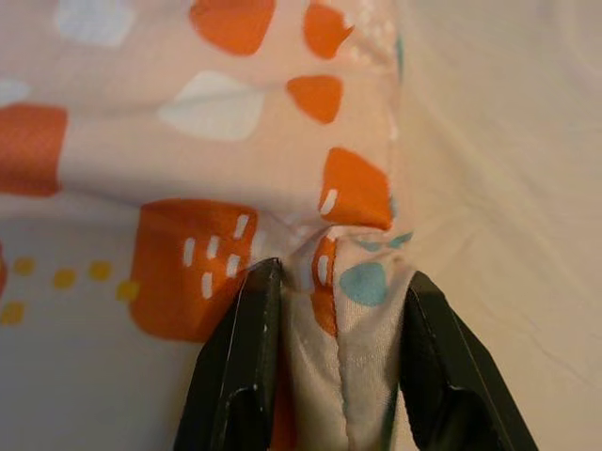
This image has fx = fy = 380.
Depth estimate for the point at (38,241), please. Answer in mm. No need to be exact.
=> 91 mm
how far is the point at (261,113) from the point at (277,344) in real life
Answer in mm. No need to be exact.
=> 57 mm
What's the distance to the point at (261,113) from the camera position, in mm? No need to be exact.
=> 99 mm
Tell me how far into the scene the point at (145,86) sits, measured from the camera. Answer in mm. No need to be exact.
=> 92 mm
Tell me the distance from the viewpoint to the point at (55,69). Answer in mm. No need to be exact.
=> 89 mm
